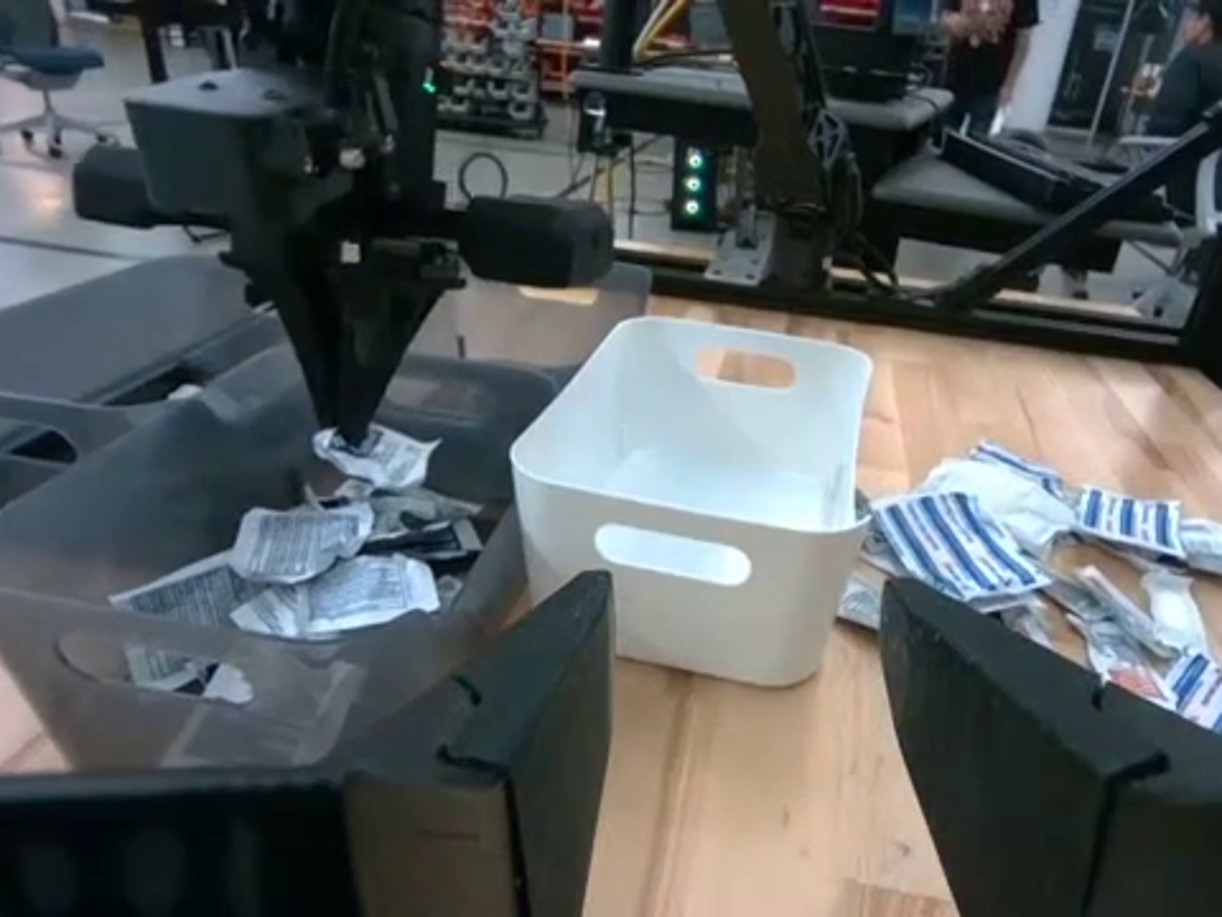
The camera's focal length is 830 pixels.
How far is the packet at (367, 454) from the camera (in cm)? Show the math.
Physical size ≈ 4.7 cm
Endpoints: (313, 439), (426, 470)
Size in the image = √((426 − 313)² + (470 − 439)²) = 117 px
Distance from the camera = focal length × physical size / size in the image = 830 × 4.7 / 117 = 33.3 cm
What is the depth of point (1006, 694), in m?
0.073
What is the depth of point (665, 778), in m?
0.294
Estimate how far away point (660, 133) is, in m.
1.135
